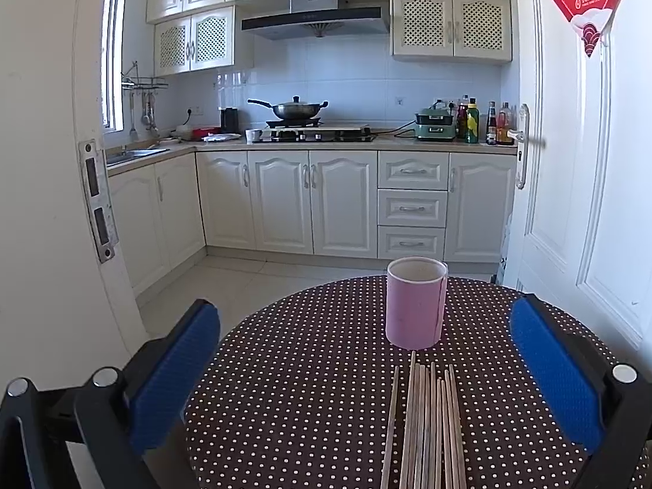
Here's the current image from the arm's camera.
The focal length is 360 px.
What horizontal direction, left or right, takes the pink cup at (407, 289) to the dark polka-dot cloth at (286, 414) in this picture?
left

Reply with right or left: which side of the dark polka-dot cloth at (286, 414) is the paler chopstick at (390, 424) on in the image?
right

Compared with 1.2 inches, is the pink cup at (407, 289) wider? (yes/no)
yes

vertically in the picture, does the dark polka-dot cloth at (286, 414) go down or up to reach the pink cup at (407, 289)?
up

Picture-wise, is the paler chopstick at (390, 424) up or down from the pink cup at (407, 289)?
down

